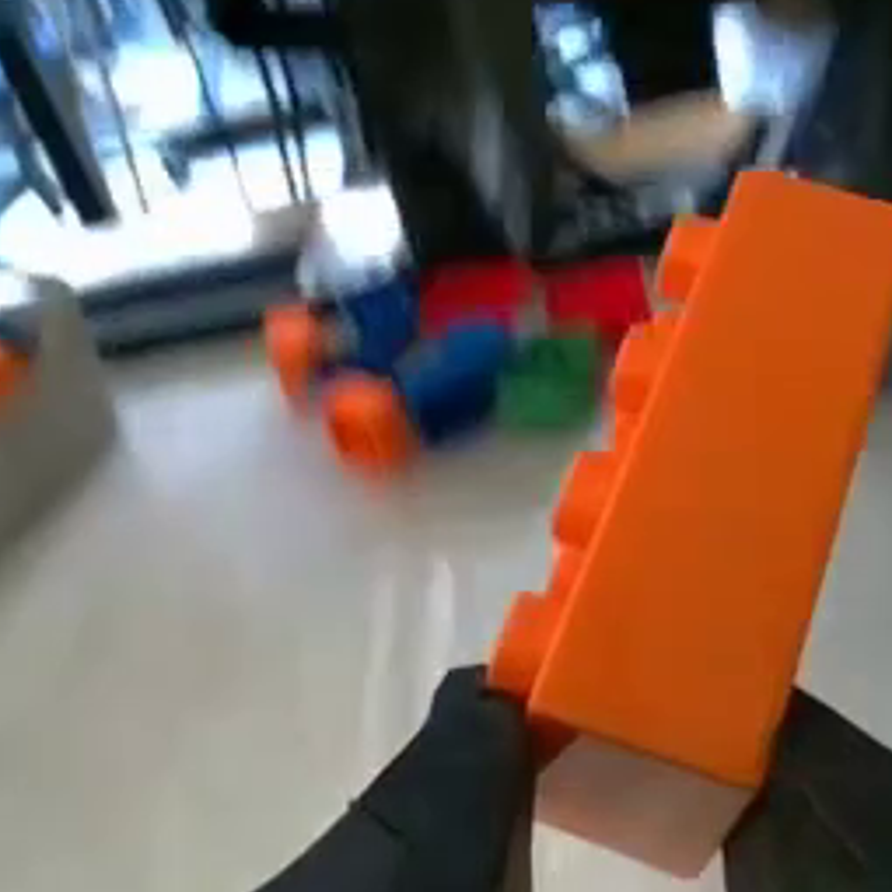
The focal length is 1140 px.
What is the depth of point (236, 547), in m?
0.478
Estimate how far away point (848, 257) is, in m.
0.102
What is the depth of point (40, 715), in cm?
43.1
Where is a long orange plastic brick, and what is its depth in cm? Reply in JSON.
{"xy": [652, 648], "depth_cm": 8.9}
